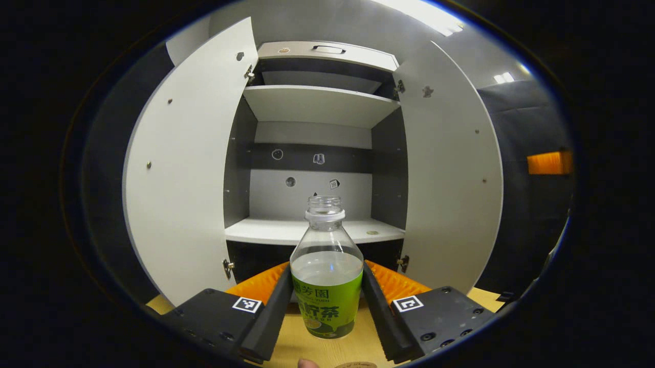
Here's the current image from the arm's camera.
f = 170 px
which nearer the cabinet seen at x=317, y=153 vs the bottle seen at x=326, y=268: the bottle
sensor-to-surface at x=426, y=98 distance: 294mm
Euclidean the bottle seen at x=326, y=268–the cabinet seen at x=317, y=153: 559mm
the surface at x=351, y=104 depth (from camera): 468mm
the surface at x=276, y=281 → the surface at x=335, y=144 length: 606mm
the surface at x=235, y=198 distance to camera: 428mm
